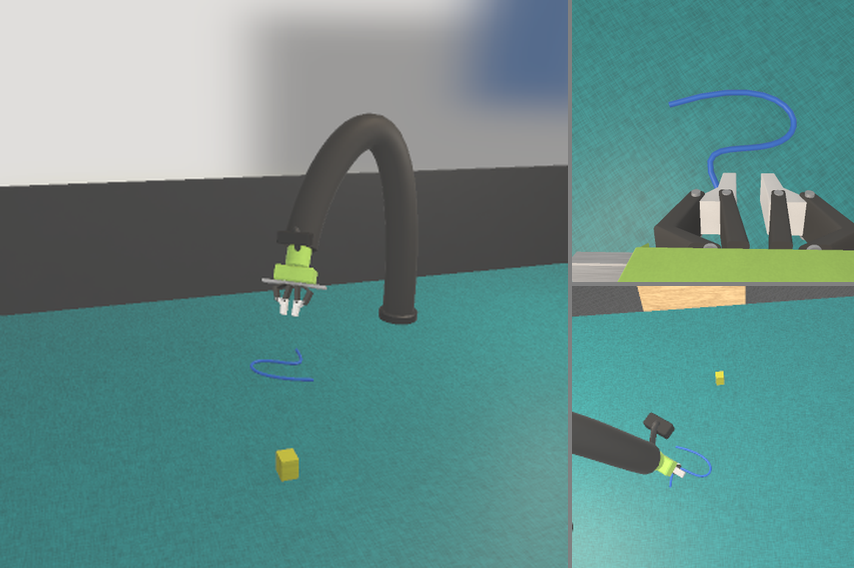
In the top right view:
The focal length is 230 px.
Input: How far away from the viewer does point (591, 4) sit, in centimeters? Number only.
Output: 28.7
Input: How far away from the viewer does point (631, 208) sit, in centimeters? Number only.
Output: 23.5
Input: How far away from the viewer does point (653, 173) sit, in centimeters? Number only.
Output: 23.9
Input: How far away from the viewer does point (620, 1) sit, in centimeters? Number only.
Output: 28.5
